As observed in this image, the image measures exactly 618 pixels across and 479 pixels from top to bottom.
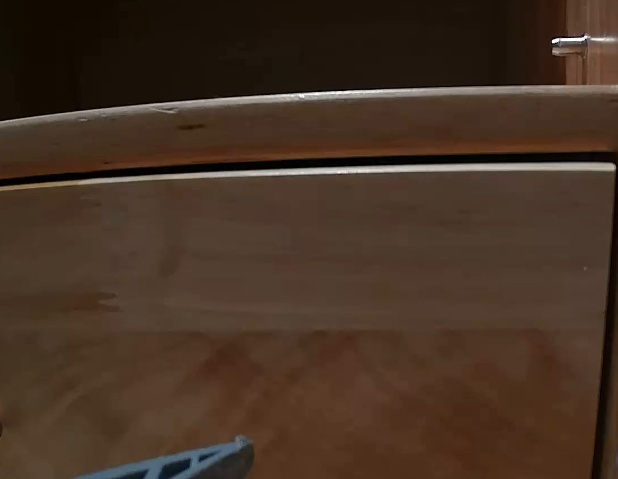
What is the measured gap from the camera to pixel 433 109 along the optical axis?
12.1 cm

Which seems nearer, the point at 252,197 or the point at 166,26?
the point at 252,197

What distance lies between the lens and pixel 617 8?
0.12 metres

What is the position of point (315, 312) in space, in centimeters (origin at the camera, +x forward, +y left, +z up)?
(13.3, -0.1, -1.7)

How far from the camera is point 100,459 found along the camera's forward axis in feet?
0.52

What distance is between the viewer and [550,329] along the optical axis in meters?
0.12

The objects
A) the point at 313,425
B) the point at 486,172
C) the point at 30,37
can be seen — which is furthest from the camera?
the point at 30,37

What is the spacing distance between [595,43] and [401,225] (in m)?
0.07

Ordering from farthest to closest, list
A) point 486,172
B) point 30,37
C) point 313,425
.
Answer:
point 30,37 → point 313,425 → point 486,172

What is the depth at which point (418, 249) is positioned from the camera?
0.12 m

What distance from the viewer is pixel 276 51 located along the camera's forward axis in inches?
19.23

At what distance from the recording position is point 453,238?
12.1cm

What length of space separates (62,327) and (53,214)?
30 millimetres

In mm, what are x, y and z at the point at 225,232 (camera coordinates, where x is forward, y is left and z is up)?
(134, 20, 2)

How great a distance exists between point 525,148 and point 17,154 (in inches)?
4.91

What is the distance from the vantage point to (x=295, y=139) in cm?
12.9

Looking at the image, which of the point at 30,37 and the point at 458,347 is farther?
the point at 30,37

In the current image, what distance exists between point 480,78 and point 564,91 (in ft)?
1.21

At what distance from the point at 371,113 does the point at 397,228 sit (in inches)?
1.02

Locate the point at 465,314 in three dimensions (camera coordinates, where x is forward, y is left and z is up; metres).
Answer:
(0.124, -0.035, -0.017)

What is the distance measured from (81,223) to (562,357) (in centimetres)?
12.1

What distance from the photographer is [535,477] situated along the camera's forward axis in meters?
0.13

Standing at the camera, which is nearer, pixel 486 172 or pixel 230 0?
pixel 486 172
